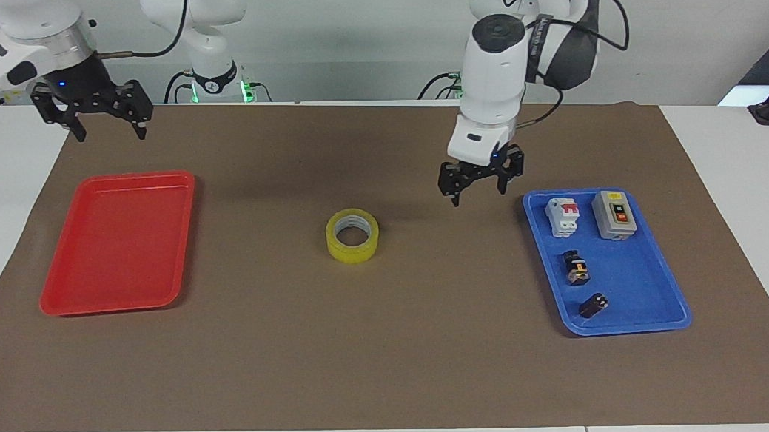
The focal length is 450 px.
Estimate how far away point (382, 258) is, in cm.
97.4
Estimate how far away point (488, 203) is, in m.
1.069
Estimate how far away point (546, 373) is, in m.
0.840
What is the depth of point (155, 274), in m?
0.939
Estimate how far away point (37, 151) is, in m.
1.128
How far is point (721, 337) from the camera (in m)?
0.891
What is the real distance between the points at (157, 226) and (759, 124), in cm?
158.4
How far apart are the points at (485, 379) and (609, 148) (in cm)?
70.1
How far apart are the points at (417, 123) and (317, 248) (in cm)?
45.3
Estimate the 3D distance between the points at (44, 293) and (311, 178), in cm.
58.9
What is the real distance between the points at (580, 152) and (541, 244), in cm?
33.7
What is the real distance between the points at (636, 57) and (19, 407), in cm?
232.8
